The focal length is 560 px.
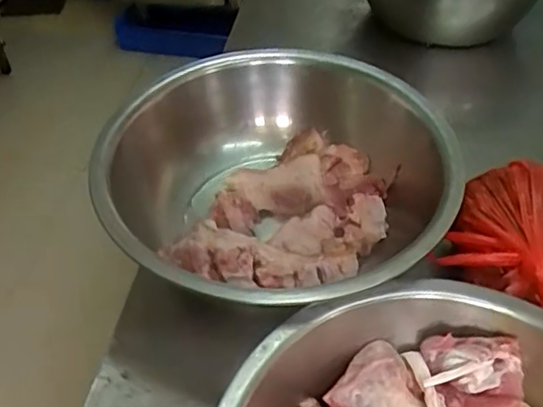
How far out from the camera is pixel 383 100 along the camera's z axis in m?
0.714

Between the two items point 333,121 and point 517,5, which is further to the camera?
point 517,5

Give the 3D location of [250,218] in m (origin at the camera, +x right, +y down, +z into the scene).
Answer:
(-0.026, 0.019, 0.712)

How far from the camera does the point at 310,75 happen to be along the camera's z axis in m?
0.757

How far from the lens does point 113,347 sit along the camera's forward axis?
661 mm

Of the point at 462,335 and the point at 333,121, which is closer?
the point at 462,335

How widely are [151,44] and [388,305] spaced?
6.788 ft

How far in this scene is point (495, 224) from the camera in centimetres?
61.1

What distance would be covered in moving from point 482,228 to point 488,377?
0.556 feet

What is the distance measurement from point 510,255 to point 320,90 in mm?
330

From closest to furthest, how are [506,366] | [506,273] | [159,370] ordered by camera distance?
[506,366]
[506,273]
[159,370]

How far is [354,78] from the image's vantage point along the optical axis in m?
0.732

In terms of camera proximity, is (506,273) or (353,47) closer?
(506,273)

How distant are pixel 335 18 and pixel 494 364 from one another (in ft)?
2.665

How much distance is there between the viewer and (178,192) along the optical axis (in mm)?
743

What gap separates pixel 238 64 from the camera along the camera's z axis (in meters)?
0.794

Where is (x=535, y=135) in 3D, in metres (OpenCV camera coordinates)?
(0.537, -0.139, 1.133)

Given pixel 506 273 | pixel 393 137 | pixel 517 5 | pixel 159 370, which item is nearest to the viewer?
pixel 506 273

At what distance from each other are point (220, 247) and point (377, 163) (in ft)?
0.984

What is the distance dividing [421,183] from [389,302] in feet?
0.827

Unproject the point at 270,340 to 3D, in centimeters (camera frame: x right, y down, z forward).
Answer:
(-0.1, 12.1, 50.6)

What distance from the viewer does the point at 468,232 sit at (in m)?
0.626

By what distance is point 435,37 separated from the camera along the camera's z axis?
110.2 centimetres
